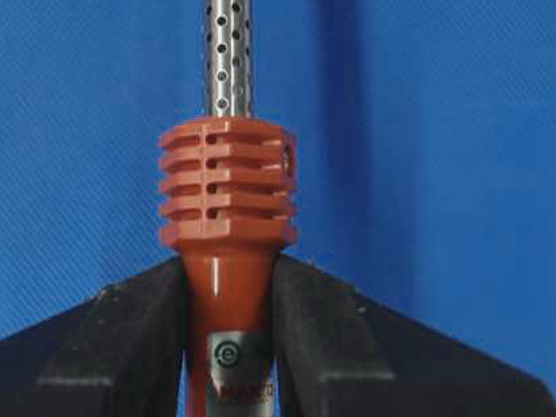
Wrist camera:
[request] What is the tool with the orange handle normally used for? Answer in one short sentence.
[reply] It is normally used for melting solder to join electronic parts or wires.
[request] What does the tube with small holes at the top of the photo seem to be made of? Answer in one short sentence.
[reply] It seems to be made of shiny metal.
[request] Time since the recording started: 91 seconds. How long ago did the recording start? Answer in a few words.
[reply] 91 seconds ago
[request] i need the depth for the soldering iron seen at (227, 199)
Use cm. Number only.
[reply] 15.1
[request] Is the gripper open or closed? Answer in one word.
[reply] Closed
